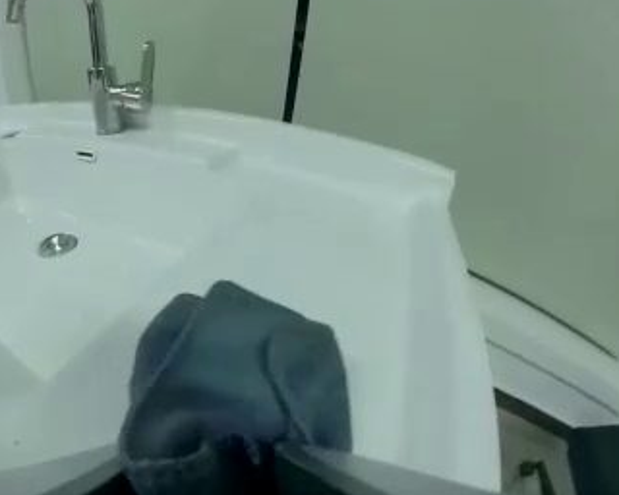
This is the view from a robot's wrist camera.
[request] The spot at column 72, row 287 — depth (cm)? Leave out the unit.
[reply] 27.9
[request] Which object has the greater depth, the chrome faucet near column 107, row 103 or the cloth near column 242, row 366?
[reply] chrome faucet
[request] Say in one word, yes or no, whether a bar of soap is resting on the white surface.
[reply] No
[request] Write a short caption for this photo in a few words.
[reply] Gripper holding a cloth over a white sink
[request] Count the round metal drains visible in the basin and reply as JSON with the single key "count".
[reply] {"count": 1}
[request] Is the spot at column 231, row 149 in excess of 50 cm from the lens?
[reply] nope
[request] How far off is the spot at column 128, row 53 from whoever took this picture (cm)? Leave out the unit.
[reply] 101.9
